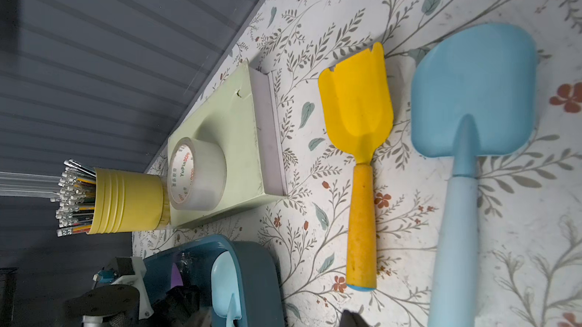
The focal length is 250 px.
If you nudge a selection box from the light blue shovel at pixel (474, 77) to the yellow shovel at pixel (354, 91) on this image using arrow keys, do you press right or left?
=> Left.
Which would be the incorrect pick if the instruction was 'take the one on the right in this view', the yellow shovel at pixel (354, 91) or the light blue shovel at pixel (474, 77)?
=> The yellow shovel.
